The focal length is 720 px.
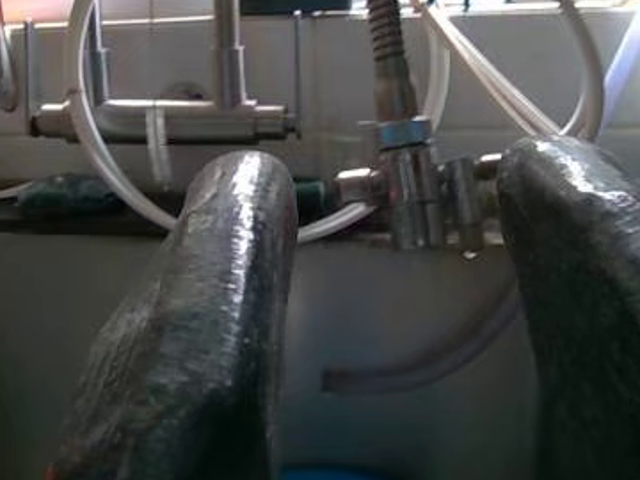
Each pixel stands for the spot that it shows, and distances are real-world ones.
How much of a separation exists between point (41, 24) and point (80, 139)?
0.15m

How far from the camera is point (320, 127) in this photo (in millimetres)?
461

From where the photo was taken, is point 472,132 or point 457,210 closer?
point 457,210

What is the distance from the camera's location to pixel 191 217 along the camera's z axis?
7.7cm

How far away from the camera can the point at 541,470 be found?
44.8cm

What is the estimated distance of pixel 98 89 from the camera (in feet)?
1.51

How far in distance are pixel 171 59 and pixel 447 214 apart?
0.28 metres

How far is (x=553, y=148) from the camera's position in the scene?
9.1 centimetres

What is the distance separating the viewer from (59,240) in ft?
1.58

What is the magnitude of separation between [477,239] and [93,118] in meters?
0.28

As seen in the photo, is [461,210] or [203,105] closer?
[461,210]

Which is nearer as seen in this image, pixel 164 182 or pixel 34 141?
pixel 164 182

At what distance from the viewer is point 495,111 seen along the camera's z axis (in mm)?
449

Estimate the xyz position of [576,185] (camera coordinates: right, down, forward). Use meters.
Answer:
(0.029, -0.006, 0.080)

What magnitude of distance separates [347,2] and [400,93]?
0.21 m

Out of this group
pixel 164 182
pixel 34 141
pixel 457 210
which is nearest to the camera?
pixel 457 210

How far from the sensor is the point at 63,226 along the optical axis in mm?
477

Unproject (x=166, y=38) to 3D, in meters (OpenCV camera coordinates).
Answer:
(-0.110, -0.143, 0.486)

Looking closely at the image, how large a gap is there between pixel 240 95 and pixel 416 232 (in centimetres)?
21.3

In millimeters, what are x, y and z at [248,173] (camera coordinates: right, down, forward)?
(-9, -9, 91)

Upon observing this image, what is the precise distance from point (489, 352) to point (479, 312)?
0.093 feet

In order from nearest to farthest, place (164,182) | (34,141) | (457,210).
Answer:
(457,210)
(164,182)
(34,141)

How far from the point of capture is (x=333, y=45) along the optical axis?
1.508 ft
